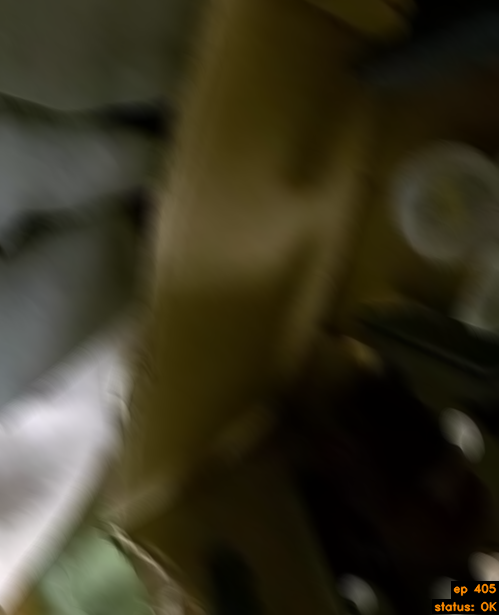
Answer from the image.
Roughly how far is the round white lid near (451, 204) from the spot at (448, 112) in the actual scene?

approximately 5 cm

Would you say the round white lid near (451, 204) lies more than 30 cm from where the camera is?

no

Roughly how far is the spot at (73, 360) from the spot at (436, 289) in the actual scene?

approximately 18 cm

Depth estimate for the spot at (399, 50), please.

approximately 9 cm

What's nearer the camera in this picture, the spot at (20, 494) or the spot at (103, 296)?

the spot at (103, 296)

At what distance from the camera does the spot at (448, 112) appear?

approximately 22 cm

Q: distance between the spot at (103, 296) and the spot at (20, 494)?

approximately 14 cm

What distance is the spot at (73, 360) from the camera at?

approximately 21 cm

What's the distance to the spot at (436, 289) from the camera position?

approximately 25 cm

